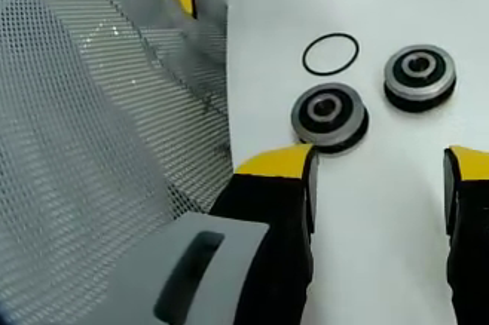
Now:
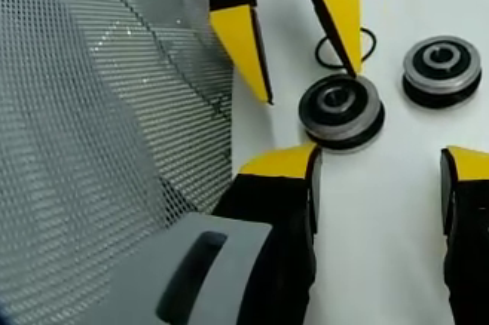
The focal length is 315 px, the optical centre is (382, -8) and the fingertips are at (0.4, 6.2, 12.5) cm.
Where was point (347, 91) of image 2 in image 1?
[333, 100]
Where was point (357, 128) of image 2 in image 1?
[345, 134]
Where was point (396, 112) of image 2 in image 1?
[379, 117]
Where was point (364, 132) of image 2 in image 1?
[351, 137]
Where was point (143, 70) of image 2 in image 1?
[133, 70]
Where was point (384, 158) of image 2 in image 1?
[372, 159]
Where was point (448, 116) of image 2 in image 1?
[427, 120]
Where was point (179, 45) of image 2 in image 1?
[166, 45]
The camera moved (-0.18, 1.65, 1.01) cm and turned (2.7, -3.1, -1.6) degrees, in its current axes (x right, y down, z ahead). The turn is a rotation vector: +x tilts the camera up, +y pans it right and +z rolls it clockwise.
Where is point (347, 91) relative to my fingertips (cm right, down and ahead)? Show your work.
Match in image 1: (333, 100)
Lens distortion: too large to triangulate
Depth ≈ 15.2 cm
Right of the camera ≈ -1.8 cm
Down from the camera ≈ 5.0 cm
From the fingertips = (right, down, depth) - fingertips = (-1.8, 5.0, 15.2) - (0.4, 6.2, 12.5) = (-2.2, -1.2, 2.7) cm
Between the fingers? no
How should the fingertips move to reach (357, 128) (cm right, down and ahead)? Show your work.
Match in image 1: (345, 134)
Lens distortion: too large to triangulate
Depth ≈ 13.4 cm
Right of the camera ≈ -1.1 cm
Down from the camera ≈ 6.2 cm
From the fingertips = (right, down, depth) - fingertips = (-1.1, 6.2, 13.4) - (0.4, 6.2, 12.5) = (-1.5, 0.0, 0.9) cm
Between the fingers? maybe
